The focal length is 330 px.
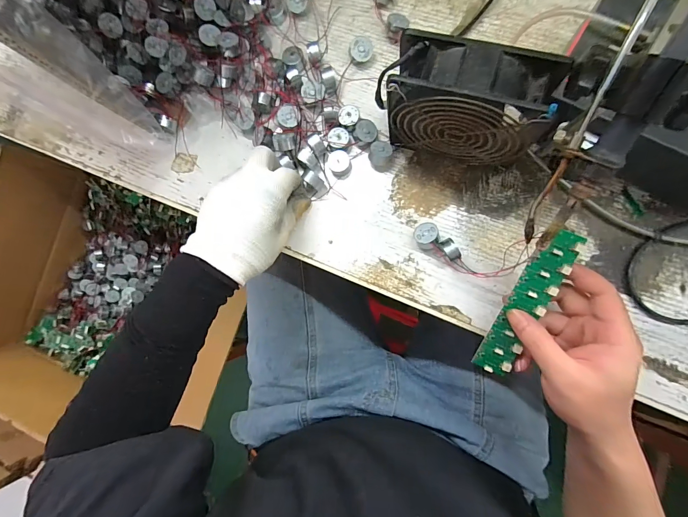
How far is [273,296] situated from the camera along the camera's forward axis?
0.450 m

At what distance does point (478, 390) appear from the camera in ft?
1.390

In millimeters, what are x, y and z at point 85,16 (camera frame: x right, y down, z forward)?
(-285, -266, 361)

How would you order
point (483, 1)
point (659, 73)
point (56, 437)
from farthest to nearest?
point (483, 1)
point (56, 437)
point (659, 73)

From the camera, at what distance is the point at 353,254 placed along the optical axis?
13.82 inches

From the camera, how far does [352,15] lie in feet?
1.221

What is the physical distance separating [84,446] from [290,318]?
238 millimetres

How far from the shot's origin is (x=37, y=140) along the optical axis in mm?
411

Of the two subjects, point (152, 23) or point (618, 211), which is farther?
point (152, 23)

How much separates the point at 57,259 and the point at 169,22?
493 millimetres

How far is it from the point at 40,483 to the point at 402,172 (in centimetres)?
41.9

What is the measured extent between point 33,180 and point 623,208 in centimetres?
79.1

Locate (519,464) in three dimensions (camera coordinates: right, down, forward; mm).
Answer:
(220, 258, 411)

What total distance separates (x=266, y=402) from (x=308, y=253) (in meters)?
0.232

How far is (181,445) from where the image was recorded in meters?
0.301

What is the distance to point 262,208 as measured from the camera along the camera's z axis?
0.948 feet

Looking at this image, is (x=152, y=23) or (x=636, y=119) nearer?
(x=636, y=119)

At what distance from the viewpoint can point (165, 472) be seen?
27.2 centimetres

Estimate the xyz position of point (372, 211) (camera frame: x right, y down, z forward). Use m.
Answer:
(0.030, -0.050, 0.352)

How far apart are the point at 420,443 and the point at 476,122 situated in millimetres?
358

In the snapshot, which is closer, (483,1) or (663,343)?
(663,343)

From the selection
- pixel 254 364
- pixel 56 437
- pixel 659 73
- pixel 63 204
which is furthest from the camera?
pixel 63 204

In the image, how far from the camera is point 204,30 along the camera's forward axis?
0.359 metres
